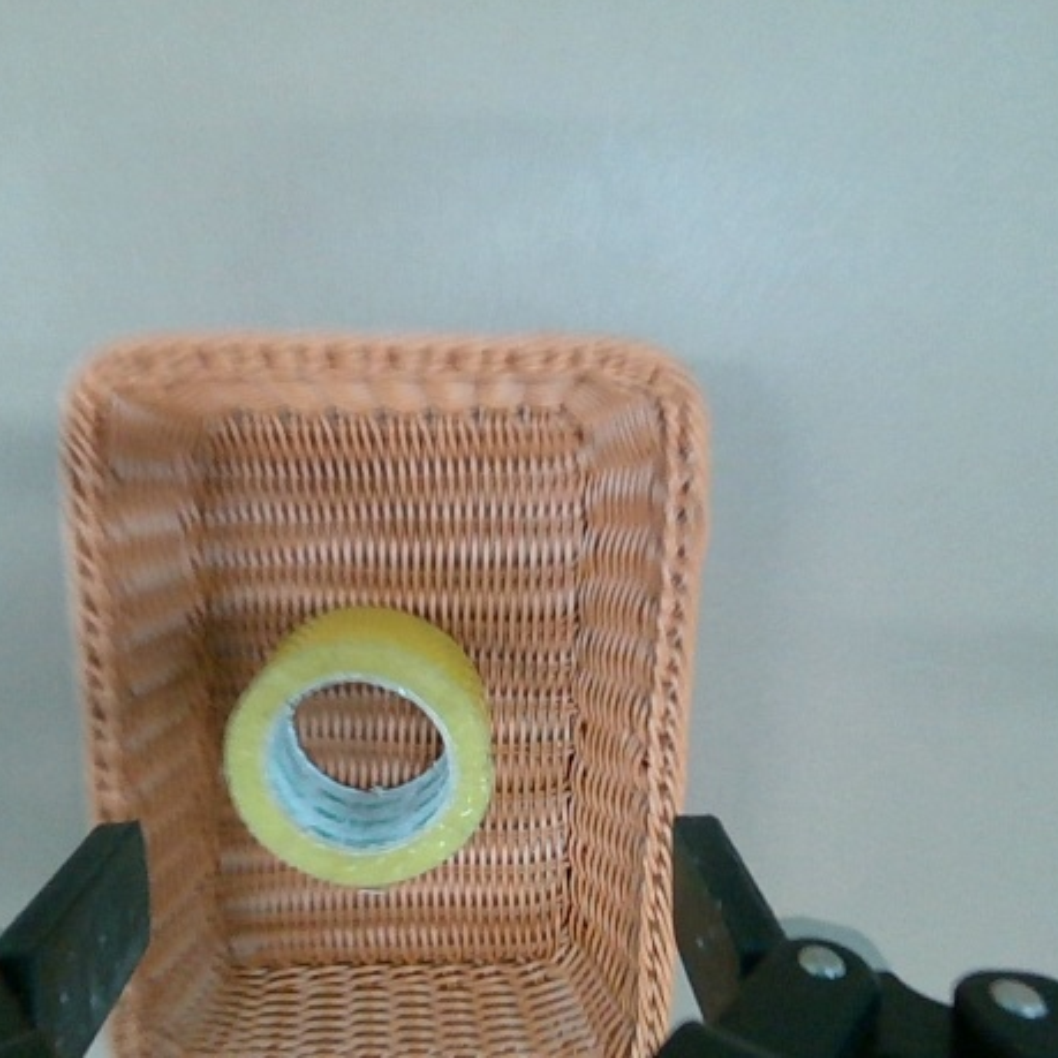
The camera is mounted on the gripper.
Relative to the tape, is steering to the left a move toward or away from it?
toward

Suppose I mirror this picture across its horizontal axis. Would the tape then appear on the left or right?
left

